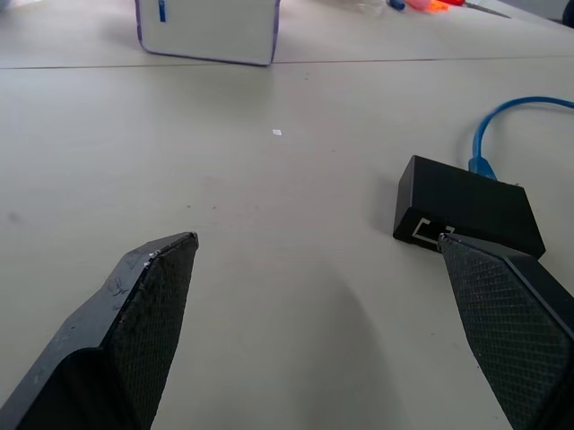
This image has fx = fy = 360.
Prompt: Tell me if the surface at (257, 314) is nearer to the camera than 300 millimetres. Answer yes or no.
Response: Yes.

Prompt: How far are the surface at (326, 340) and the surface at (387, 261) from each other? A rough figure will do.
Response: Close to 49 millimetres.

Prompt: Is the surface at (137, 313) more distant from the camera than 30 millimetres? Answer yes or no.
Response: Yes.

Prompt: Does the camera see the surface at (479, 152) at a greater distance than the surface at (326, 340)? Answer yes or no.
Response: Yes.

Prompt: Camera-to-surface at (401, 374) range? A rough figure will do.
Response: That's 112 millimetres.

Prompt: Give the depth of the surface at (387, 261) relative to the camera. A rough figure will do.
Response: Around 150 millimetres.

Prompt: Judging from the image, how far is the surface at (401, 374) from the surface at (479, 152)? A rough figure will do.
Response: Straight line: 154 millimetres.

